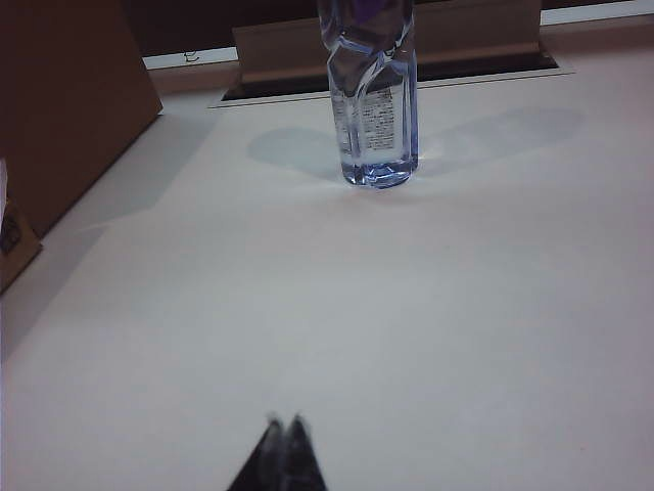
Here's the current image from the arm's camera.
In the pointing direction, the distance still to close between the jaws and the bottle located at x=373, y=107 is 10.3 inches.
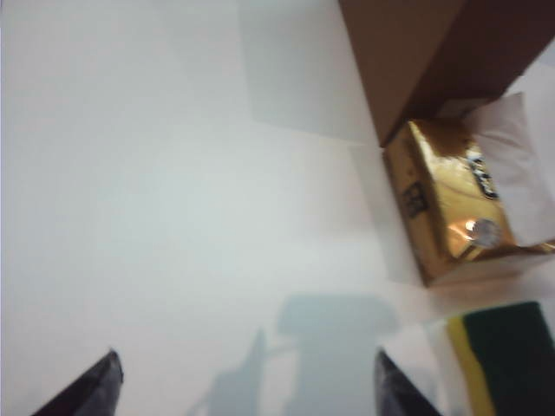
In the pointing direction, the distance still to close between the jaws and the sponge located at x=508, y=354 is 5.4 inches.
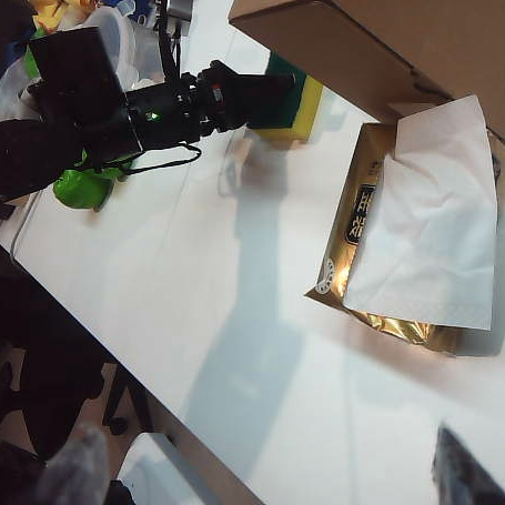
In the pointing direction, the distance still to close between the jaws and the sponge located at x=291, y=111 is 16.2 inches.
